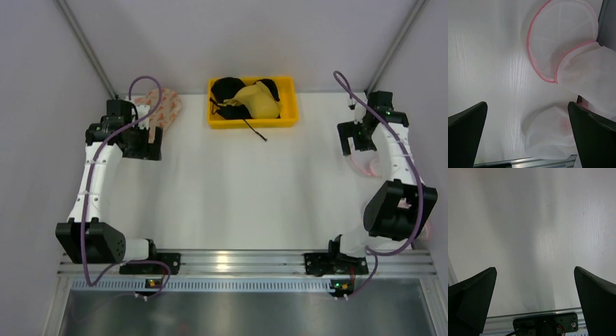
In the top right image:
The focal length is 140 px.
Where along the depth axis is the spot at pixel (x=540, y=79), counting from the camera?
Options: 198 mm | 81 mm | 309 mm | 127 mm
309 mm
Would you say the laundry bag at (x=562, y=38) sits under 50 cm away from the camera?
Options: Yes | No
Yes
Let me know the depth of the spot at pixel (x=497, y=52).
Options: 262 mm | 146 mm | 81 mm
262 mm
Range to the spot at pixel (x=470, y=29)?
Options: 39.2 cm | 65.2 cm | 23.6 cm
23.6 cm
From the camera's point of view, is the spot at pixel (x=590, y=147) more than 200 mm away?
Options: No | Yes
No
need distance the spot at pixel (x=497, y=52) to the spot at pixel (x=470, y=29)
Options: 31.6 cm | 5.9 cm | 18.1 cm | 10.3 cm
5.9 cm
